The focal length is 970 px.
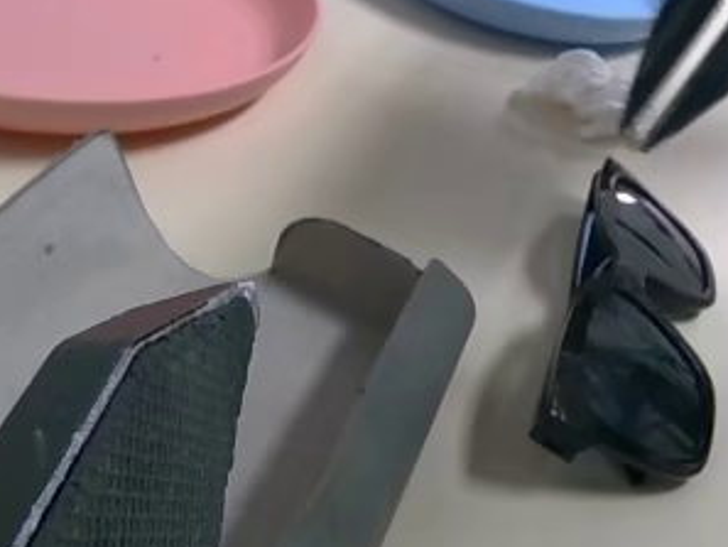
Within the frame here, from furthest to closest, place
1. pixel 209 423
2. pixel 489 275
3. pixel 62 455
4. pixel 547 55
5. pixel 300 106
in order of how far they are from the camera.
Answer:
pixel 547 55
pixel 300 106
pixel 489 275
pixel 209 423
pixel 62 455

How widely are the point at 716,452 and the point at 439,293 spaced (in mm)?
91

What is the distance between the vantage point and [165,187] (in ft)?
1.052

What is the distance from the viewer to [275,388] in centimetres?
25.6

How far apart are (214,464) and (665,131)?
0.286 m

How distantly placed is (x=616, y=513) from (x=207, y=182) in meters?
0.170

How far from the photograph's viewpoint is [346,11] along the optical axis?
1.493 ft

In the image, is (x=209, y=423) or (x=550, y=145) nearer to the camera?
(x=209, y=423)

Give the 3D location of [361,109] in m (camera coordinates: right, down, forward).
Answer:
(0.000, -0.065, 0.384)

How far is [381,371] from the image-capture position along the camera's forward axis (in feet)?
0.731

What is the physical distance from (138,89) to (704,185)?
0.222 meters

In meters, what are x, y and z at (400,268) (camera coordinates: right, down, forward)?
(0.010, -0.001, 0.261)

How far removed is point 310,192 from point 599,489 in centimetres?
14.4

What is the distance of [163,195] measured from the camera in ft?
1.039

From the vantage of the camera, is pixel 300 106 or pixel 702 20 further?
pixel 300 106

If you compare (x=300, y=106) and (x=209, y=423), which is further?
(x=300, y=106)

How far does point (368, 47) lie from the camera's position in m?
0.429

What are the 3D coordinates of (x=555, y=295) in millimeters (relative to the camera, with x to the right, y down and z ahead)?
(62, 7, 306)

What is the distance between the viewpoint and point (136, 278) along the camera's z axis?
279mm

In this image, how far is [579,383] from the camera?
0.786 feet

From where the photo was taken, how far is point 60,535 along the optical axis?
6.6 centimetres

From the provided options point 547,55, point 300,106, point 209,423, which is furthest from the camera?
point 547,55

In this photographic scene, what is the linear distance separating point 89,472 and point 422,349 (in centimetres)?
17.0
